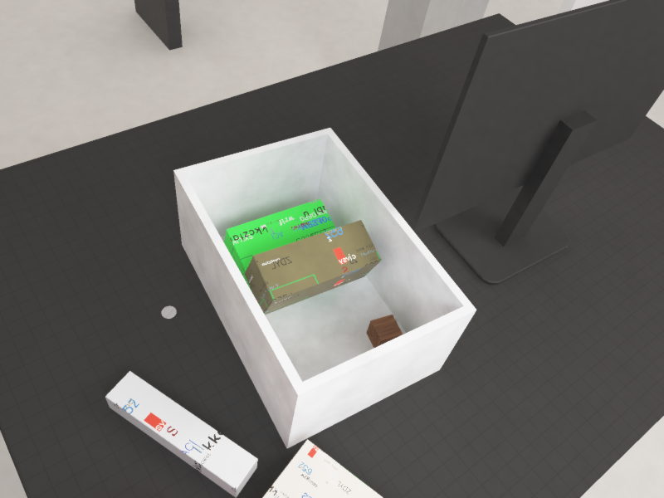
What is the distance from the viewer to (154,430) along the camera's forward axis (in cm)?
71.9

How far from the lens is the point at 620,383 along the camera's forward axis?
0.896 meters

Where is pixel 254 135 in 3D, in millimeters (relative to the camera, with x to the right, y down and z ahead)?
(-154, -225, 1137)

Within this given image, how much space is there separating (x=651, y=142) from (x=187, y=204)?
1.070 metres

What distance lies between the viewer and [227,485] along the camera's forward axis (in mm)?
698

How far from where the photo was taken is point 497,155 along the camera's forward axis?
0.806 metres

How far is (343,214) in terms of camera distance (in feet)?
3.134

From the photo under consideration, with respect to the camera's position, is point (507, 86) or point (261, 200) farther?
point (261, 200)

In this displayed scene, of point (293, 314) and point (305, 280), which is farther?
point (293, 314)

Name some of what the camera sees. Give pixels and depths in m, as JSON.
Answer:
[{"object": "cube", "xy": [383, 330], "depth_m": 0.850}, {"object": "box", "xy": [311, 266], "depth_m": 0.796}]

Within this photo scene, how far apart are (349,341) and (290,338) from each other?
0.291ft

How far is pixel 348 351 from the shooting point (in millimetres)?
863

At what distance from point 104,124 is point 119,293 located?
1.776 meters

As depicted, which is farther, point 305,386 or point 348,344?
point 348,344

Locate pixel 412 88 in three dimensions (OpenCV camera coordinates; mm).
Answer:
(183, -367, 1308)

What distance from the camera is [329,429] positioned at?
787mm

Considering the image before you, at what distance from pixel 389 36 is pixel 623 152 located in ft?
4.302

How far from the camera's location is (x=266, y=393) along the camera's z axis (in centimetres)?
76.4
